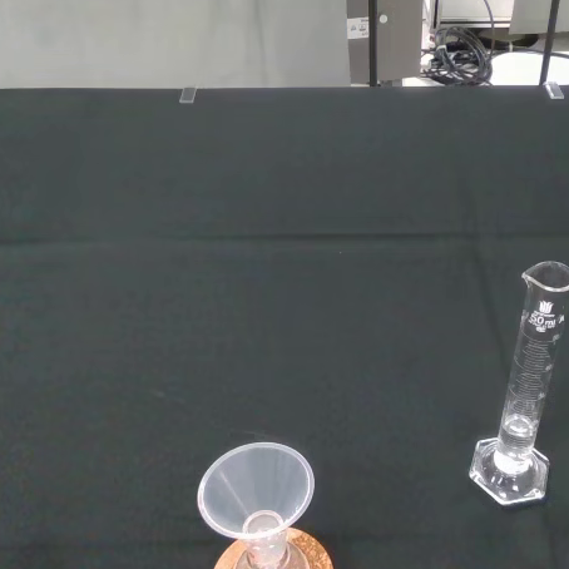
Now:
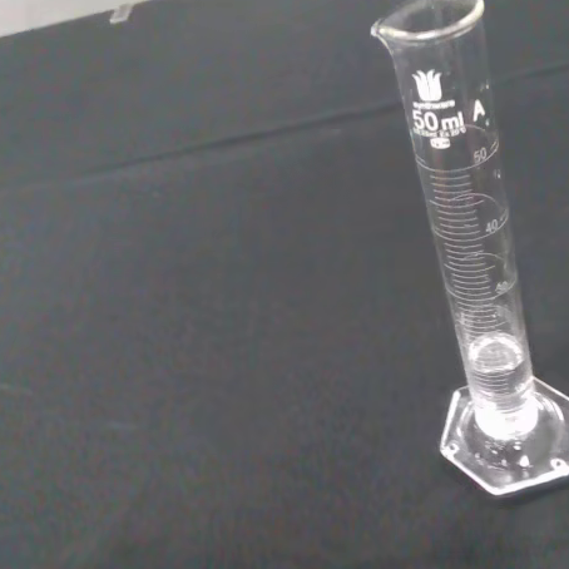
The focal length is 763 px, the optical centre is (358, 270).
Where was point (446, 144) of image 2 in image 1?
[543, 330]
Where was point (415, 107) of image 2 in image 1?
[535, 312]
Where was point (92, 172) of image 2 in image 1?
[193, 237]
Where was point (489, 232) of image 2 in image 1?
[546, 370]
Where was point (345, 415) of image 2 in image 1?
[407, 446]
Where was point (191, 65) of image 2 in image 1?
[258, 161]
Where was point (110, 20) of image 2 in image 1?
[180, 100]
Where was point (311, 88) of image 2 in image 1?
[358, 204]
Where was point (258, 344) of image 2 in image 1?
[344, 392]
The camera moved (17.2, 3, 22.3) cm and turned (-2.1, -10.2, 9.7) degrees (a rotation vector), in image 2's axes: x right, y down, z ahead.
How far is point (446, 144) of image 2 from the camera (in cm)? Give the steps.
Same point in image 1: (543, 330)
Lens distortion: small
With the camera's turn undone = (543, 330) rotated by (2.1, 10.2, -9.7) degrees = (700, 259)
Parallax in x = 700 − 446 = 254 px
Pixels from centre = 700 − 358 = 342 px
Depth = (focal length × move right − pixels from centre × move ahead) / parallax = (763 × 17.2 − 342 × 22.3) / 254 = (13123.6 − 7626.6) / 254 = 5497 / 254 = 21.6 cm
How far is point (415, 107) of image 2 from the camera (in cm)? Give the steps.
Same point in image 1: (535, 312)
Lens distortion: small
With the camera's turn undone = (535, 312) rotated by (2.1, 10.2, -9.7) degrees = (688, 242)
Parallax in x = 688 − 415 = 273 px
Pixels from centre = 688 − 358 = 330 px
Depth = (focal length × move right − pixels from centre × move ahead) / parallax = (763 × 17.2 − 330 × 22.3) / 273 = (13123.6 − 7359) / 273 = 5764.6 / 273 = 21.1 cm
